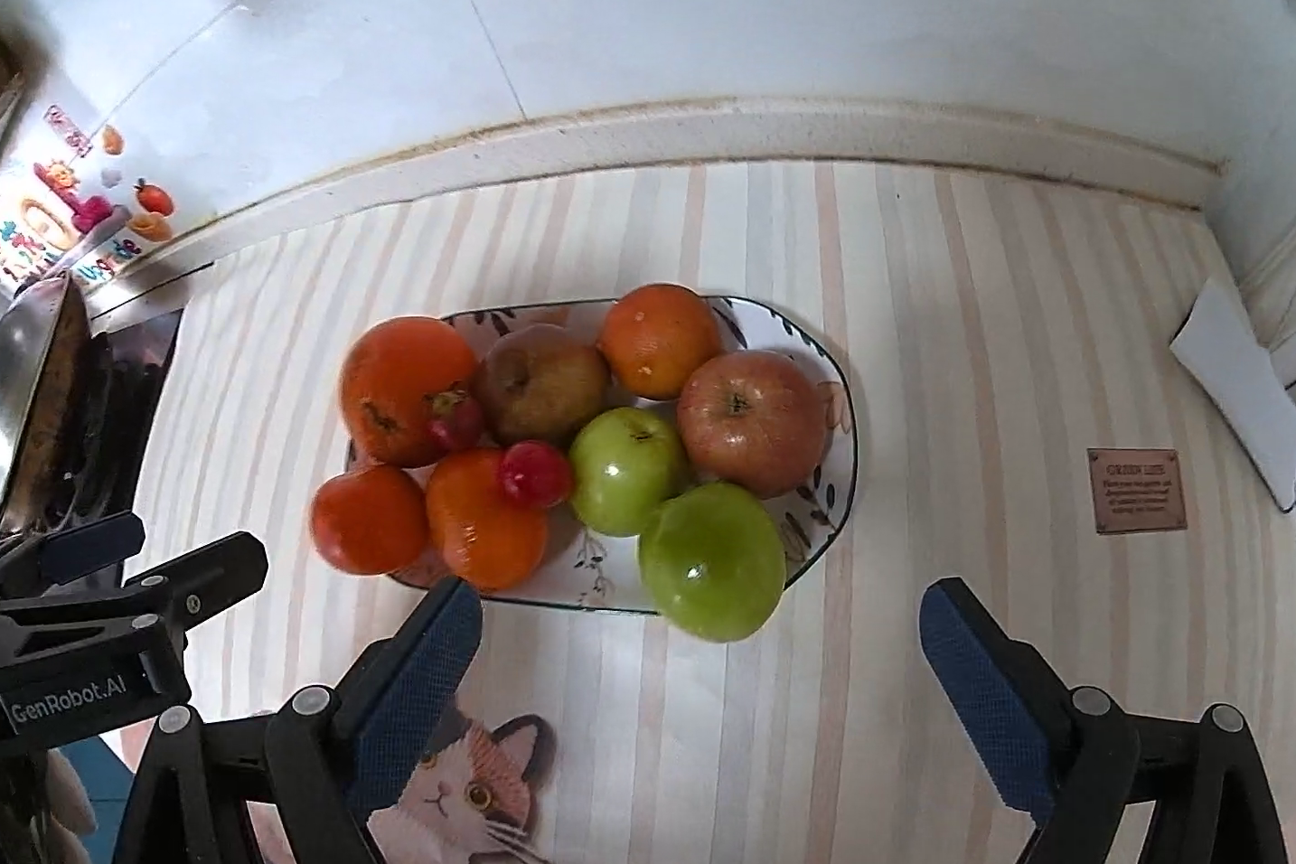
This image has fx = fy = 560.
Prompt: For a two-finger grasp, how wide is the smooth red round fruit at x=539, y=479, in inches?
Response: Approx. 1.1 inches.

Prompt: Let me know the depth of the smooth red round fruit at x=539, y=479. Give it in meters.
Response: Approx. 0.210 meters.

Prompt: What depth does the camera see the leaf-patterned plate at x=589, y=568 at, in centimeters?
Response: Approx. 25.5 centimeters.

